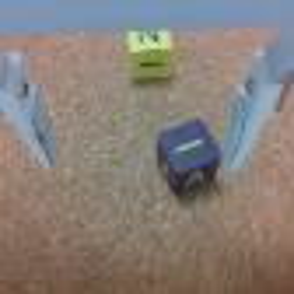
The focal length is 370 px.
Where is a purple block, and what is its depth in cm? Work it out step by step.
Location: (187, 155)
Opposite edges: (163, 167), (210, 144)
Span in pixels = sqrt((210 - 163)**2 + (167 - 144)**2) = 52 px
Actual span ~ 3.5 cm
Depth = focal length * actual span / span in pixels = 370 * 3.5 / 52 = 24.9 cm
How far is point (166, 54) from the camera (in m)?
0.294
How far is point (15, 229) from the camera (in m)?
0.254
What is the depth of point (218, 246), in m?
0.257
